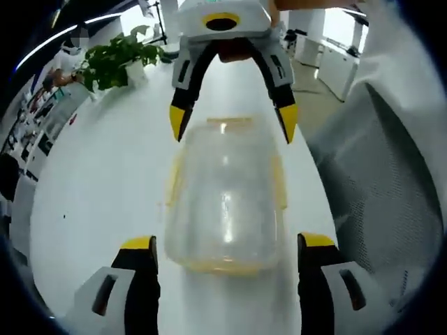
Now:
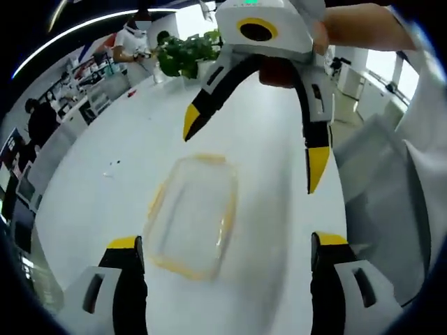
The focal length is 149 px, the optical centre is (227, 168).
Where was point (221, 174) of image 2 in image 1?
[152, 224]
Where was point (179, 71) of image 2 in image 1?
[109, 82]
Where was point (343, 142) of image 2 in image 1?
[320, 129]
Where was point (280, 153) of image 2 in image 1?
[228, 169]
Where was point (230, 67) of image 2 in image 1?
moved
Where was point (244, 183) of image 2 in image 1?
[182, 233]
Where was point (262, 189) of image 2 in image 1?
[209, 237]
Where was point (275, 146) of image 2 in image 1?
[220, 159]
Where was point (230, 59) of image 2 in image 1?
moved
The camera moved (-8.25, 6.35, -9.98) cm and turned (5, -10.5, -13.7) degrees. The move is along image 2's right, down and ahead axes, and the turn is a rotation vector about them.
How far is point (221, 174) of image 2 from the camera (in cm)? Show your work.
In image 1: (152, 224)
Lens distortion: too large to triangulate
Depth by eye ≈ 30.5 cm
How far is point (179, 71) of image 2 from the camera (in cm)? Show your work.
In image 1: (109, 82)
Lens distortion: too large to triangulate
Depth by eye ≈ 59.9 cm
